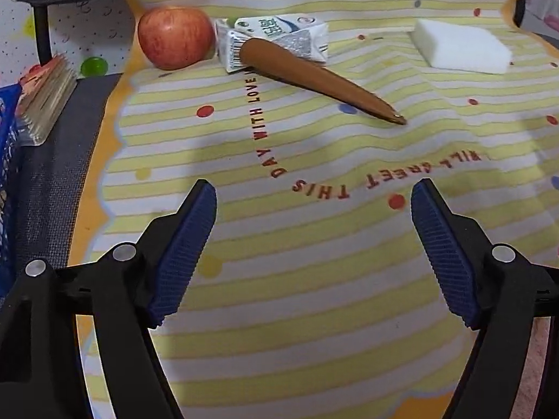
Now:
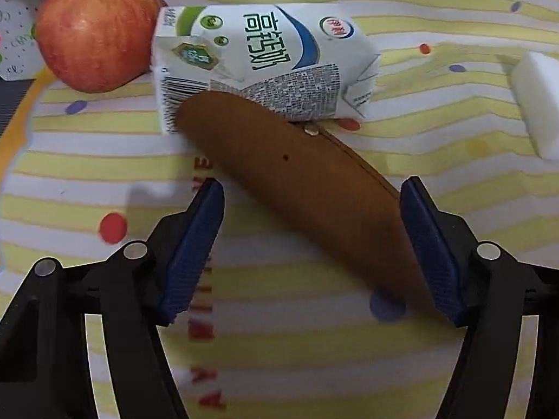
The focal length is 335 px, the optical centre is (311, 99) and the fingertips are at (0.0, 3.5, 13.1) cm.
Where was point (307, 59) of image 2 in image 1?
[294, 31]
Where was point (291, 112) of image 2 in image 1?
[291, 49]
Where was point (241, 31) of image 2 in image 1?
[259, 26]
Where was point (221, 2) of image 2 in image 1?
[245, 16]
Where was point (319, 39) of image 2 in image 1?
[298, 25]
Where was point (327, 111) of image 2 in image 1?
[307, 52]
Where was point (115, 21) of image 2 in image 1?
[193, 23]
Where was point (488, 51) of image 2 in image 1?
[400, 30]
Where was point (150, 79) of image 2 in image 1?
[214, 53]
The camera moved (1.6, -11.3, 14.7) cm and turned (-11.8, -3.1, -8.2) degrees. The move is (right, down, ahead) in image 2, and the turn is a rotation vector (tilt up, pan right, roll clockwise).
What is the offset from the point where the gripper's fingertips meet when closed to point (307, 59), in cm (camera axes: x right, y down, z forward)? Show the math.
Same point in image 1: (294, 31)
Lens distortion: small
Without the rotation = (294, 31) rotated by (11.8, 3.1, 8.2) degrees = (327, -45)
Parallax in y = -45 − 59 = -104 px
Pixels from centre = -45 − 99 = -144 px
Depth = (focal length × move down − pixels from centre × move ahead) / parallax = (335 × (-11.3) − (-144) × 14.7) / (-104) = (-3785.5 − (-2116.8)) / (-104) = -1668.7 / (-104) = 16.0 cm
Right of the camera = (x − centre x) × depth / focal length = (307 − 311) × 16.0 / 335 = -0.2 cm
Down from the camera = (y − centre y) × depth / focal length = (59 − 99) × 16.0 / 335 = -1.9 cm
Offset = (right, down, depth) − fingertips = (-0.2, -1.9, 16.0) − (0.0, 3.5, 13.1) = (-0.2, -5.4, 2.9) cm
Is that point where the fingertips would close? no
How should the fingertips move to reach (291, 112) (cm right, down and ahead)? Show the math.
Same point in image 1: (291, 49)
Lens distortion: small
Without the rotation = (291, 49) rotated by (11.8, 3.1, 8.2) degrees = (321, -26)
Parallax in y = -26 − 112 = -138 px
Pixels from centre = -26 − 99 = -125 px
Depth = (focal length × move down − pixels from centre × move ahead) / parallax = (335 × (-11.3) − (-125) × 14.7) / (-138) = (-3785.5 − (-1837.5)) / (-138) = -1948 / (-138) = 14.1 cm
Right of the camera = (x − centre x) × depth / focal length = (291 − 311) × 14.1 / 335 = -0.8 cm
Down from the camera = (y − centre y) × depth / focal length = (112 − 99) × 14.1 / 335 = 0.5 cm
Offset = (right, down, depth) − fingertips = (-0.8, 0.5, 14.1) − (0.0, 3.5, 13.1) = (-0.8, -3.0, 1.0) cm
Is that point where the fingertips would close? no
